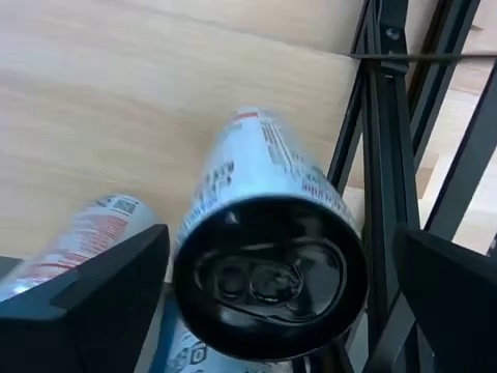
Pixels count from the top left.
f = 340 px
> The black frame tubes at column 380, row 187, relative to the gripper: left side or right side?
Should be right.
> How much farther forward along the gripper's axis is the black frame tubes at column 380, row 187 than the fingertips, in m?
0.074 metres more.
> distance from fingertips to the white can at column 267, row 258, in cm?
approx 1.5 centimetres
